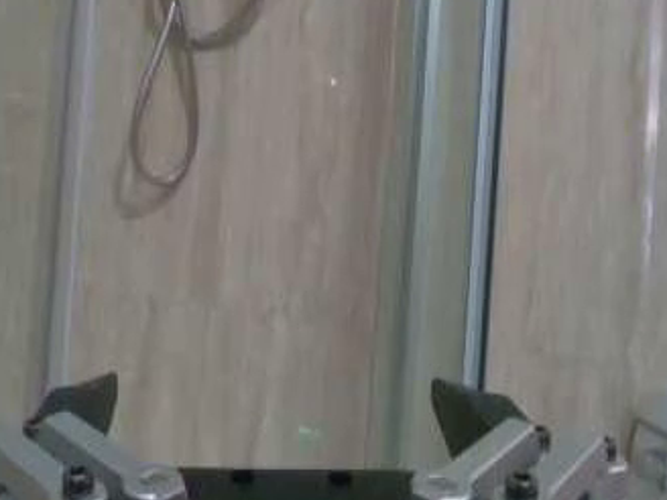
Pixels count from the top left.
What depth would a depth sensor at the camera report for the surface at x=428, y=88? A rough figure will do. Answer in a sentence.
The estimated depth of the surface at x=428, y=88 from the camera is 1047 mm.
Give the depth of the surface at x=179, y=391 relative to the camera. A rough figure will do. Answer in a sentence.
Measured from the camera, the surface at x=179, y=391 is 1028 mm away.
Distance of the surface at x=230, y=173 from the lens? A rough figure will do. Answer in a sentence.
The distance from the camera to the surface at x=230, y=173 comes out to 1048 mm.
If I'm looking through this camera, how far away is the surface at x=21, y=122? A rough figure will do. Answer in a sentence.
Looking through the camera, the surface at x=21, y=122 is about 998 mm away.
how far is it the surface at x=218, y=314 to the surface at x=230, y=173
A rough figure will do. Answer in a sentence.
The surface at x=230, y=173 lies at a distance from the surface at x=218, y=314 of about 169 mm.
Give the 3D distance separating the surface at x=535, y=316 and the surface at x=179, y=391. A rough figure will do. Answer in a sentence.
From the surface at x=535, y=316 to the surface at x=179, y=391 it is 575 mm.
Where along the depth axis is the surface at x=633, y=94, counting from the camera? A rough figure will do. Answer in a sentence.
In this image, the depth of the surface at x=633, y=94 is roughly 1158 mm.
